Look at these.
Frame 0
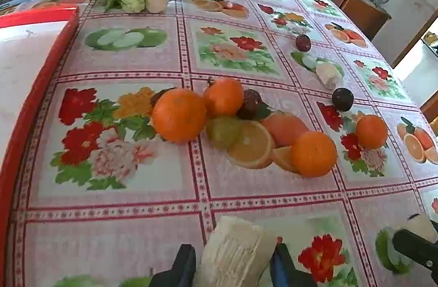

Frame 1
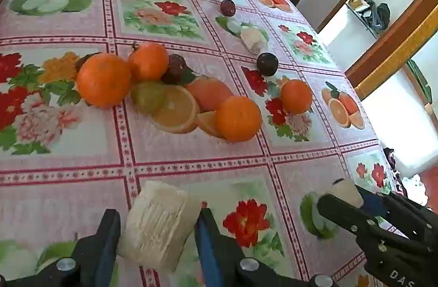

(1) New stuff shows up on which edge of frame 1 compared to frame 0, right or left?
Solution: right
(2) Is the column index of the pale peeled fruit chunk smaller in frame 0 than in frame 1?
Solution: no
